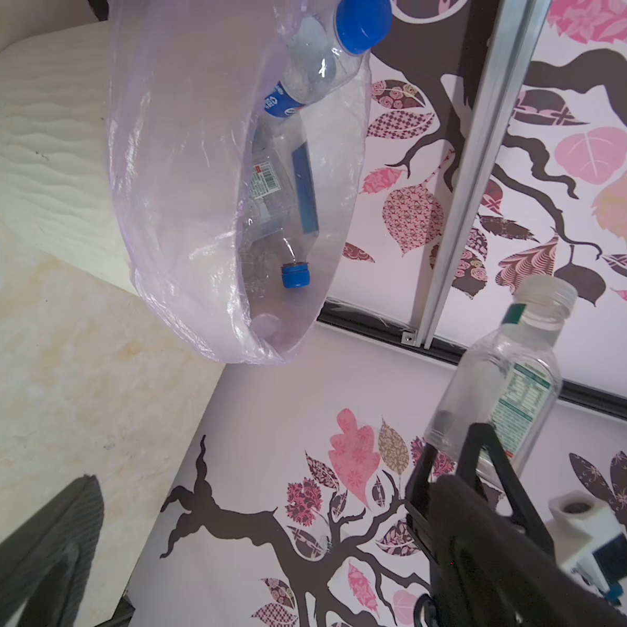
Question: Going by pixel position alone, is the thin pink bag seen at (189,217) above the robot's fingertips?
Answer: yes

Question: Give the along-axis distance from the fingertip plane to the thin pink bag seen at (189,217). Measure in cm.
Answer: approximately 12.6 cm

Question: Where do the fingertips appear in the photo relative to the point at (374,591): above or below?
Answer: above

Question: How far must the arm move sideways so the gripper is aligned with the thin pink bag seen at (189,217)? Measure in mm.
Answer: left by 37 mm

